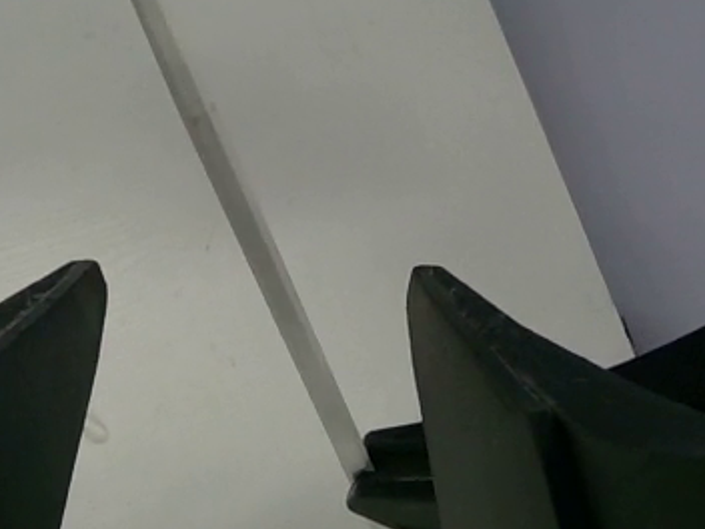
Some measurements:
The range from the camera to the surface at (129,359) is forty-one centimetres.
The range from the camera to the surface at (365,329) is fifty-three centimetres.
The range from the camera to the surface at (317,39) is fifty-six centimetres.
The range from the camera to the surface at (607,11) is seventy centimetres.
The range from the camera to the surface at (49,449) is twelve centimetres.
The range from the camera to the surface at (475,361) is ten centimetres.
